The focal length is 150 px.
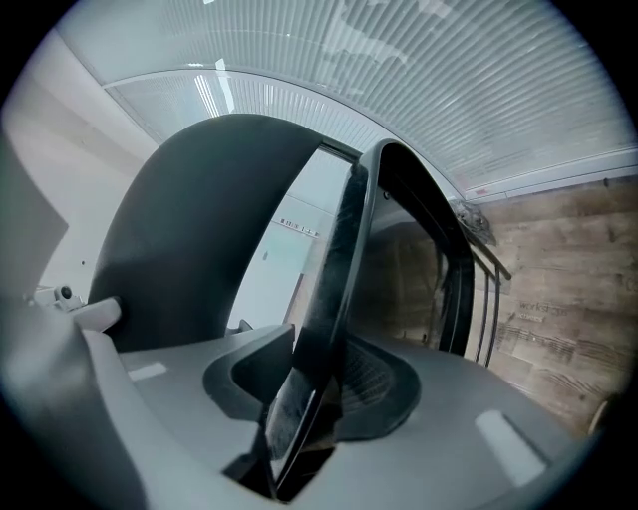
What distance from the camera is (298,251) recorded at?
3880 mm

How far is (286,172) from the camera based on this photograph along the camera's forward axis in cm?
16.7

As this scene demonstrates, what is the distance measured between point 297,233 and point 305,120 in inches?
133.79

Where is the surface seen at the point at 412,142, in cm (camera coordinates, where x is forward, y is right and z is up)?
(46.0, 37.3, 43.9)

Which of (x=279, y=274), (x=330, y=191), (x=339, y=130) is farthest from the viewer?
(x=279, y=274)

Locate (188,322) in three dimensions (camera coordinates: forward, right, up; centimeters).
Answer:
(12.0, -13.5, -7.2)

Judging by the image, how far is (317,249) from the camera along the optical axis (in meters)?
3.531

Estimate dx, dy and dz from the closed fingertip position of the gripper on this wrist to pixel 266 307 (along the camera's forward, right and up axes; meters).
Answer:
(3.491, -1.305, -1.325)

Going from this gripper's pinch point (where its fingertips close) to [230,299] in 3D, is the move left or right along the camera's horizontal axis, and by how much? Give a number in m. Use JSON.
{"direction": "left", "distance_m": 0.088}

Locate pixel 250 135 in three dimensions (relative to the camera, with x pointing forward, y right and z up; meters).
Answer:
(0.149, -0.083, 0.145)

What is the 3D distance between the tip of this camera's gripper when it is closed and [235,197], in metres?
0.147

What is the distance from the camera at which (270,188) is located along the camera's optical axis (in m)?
0.163

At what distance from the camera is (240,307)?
3.387 meters

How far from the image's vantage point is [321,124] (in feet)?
1.763

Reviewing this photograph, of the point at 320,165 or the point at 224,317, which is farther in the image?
the point at 320,165

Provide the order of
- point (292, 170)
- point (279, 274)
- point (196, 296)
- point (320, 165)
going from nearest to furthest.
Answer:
point (196, 296) < point (292, 170) < point (320, 165) < point (279, 274)

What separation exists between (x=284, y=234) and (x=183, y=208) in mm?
3767

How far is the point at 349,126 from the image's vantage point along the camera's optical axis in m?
0.504

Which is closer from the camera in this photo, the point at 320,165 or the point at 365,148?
the point at 365,148

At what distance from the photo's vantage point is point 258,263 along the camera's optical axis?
3.570 m

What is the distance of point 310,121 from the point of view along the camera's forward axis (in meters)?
0.535

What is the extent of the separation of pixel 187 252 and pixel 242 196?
8.3 cm

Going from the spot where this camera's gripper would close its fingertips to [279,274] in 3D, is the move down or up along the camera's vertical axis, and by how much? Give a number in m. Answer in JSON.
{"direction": "down", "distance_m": 0.485}

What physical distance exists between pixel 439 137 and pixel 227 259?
2.388ft

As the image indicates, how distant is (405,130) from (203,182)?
2.173ft

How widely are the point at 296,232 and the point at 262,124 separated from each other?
12.429 ft
